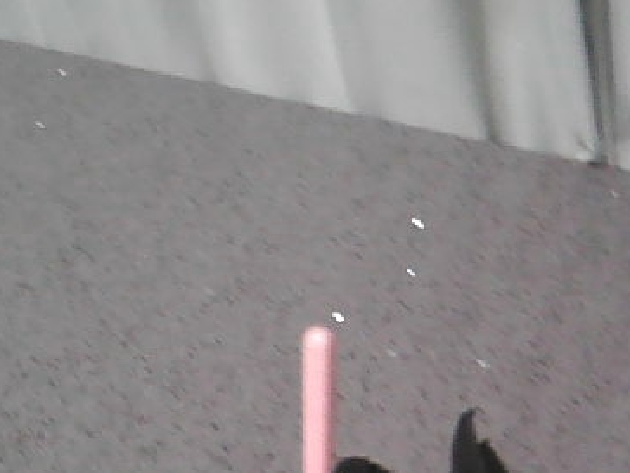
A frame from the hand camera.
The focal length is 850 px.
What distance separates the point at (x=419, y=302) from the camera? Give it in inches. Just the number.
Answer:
20.2
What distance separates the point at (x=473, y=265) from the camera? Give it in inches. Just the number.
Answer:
20.8
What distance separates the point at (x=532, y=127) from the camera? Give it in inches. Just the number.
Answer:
23.7
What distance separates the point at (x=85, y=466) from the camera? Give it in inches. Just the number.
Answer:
18.1
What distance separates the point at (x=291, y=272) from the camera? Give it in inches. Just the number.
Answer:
21.6
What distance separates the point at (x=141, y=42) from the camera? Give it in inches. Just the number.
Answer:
29.6
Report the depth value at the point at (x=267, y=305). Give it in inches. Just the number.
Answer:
20.8
